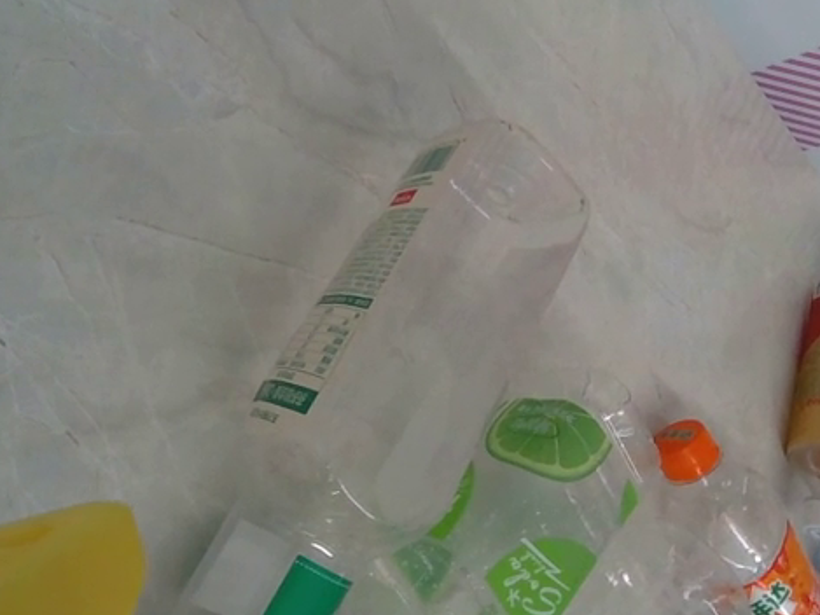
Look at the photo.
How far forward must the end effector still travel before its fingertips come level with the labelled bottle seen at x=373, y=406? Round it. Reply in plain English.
The forward offset of the labelled bottle seen at x=373, y=406 from the gripper's fingertips along the approach axis is 9 cm.
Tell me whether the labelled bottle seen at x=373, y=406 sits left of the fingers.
Yes
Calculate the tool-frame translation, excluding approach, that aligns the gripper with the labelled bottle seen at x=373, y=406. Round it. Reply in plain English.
Aligning the claw with the labelled bottle seen at x=373, y=406 in the gripper frame takes 3 cm left and 4 cm down.
